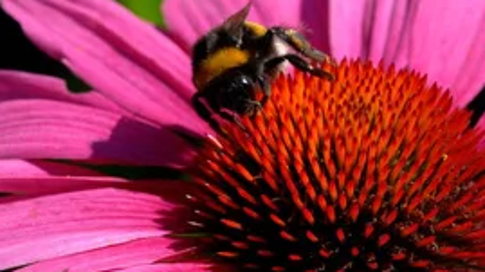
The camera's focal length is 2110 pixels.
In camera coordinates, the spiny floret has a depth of 22.9 centimetres.
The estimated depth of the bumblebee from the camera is 22.9 centimetres.
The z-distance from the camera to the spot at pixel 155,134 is 24.7 centimetres.
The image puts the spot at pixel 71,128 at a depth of 23.7 centimetres.
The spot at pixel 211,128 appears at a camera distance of 24.6 centimetres.
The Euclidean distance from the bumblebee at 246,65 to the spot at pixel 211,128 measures 1.8 centimetres.
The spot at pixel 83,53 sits 24.5 centimetres from the camera.
